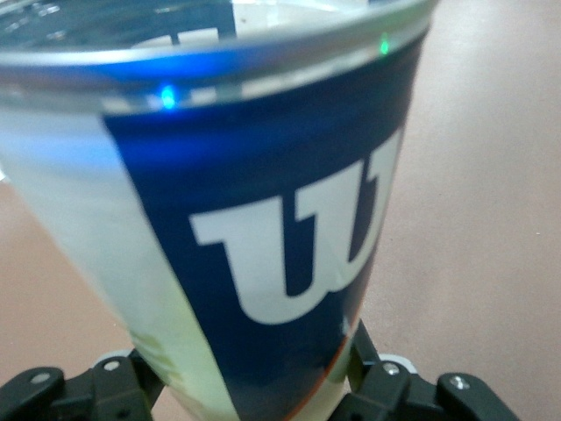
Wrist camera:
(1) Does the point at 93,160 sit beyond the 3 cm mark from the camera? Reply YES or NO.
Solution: YES.
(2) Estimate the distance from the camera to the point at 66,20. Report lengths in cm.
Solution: 11.1
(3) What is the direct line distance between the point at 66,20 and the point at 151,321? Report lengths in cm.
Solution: 10.5
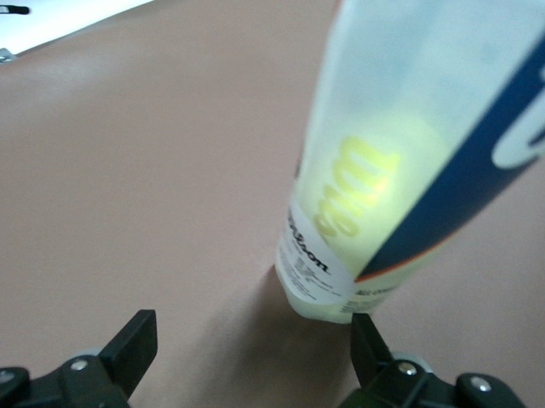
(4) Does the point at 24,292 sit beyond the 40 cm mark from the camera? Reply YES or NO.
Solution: NO.
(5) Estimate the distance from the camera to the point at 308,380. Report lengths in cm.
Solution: 19.5
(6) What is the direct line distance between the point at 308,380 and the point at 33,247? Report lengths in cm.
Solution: 20.2
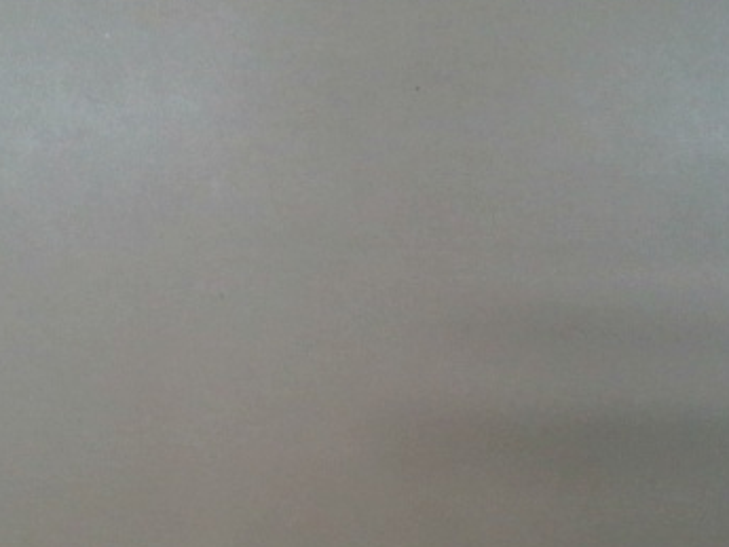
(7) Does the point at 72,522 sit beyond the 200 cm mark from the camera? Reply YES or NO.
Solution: NO.
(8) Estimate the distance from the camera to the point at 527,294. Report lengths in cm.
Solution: 64.4
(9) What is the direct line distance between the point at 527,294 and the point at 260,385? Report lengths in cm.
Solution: 21.8
